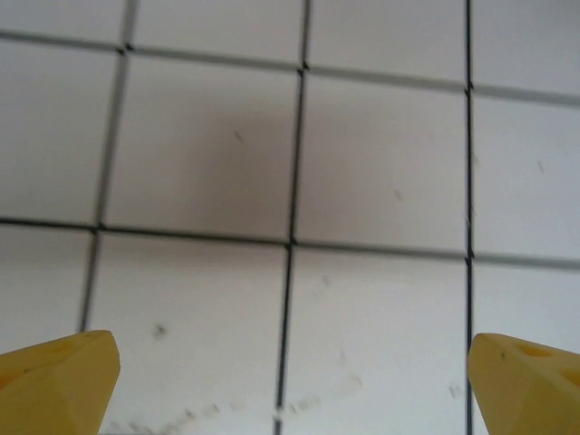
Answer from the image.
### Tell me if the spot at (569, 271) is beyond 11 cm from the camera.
Yep.

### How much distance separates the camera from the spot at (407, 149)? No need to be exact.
Depth: 20 cm.

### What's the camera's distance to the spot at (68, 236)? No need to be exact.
Estimated at 18 cm.

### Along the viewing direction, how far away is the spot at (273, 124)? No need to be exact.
I'd estimate 20 cm.

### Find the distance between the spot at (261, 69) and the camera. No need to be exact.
Approximately 20 cm.

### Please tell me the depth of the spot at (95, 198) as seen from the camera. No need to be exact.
It's about 18 cm away.

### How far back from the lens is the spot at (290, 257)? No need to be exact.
The depth is 19 cm.

